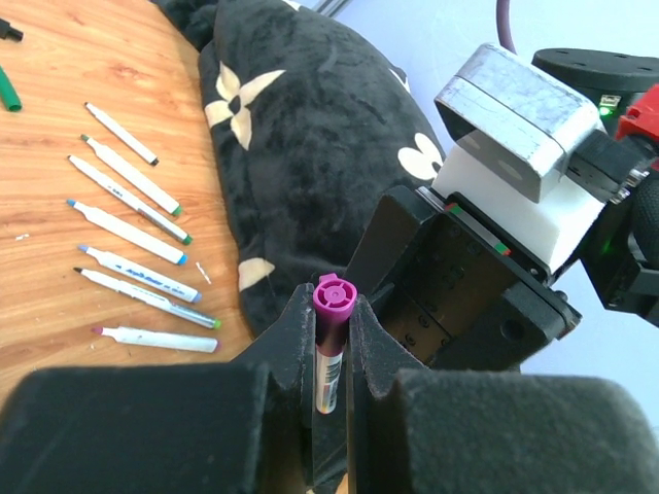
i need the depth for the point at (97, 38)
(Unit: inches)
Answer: about 17.9 inches
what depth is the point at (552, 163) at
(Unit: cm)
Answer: about 11.1 centimeters
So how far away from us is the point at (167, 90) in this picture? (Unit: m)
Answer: about 0.505 meters
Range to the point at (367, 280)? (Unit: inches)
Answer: about 6.8 inches
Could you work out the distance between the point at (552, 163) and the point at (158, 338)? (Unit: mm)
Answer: about 321 millimeters
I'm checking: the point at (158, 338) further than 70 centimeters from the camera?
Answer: no
